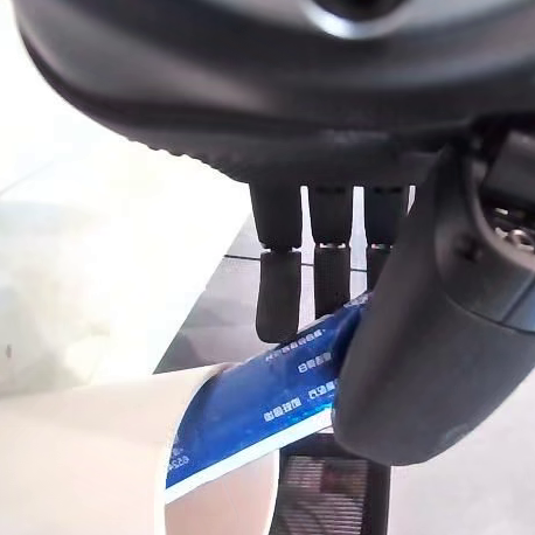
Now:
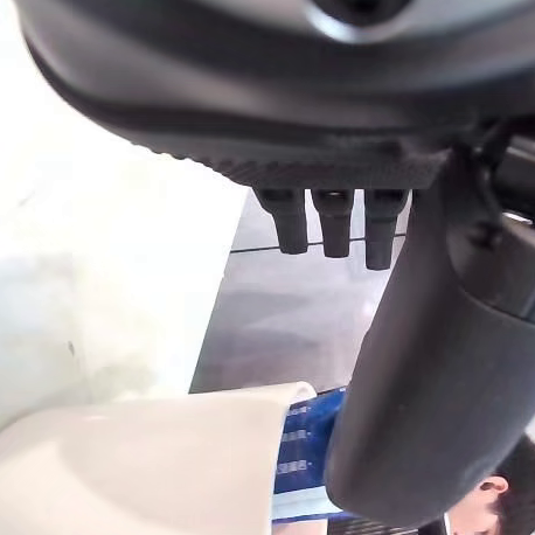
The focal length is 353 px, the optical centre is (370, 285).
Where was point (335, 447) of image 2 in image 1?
moved
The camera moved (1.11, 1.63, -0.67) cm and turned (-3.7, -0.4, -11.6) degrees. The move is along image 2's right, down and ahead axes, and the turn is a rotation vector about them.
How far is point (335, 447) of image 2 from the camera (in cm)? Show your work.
Same point in image 1: it moved, so can't triangulate
Depth ≈ 7.8 cm
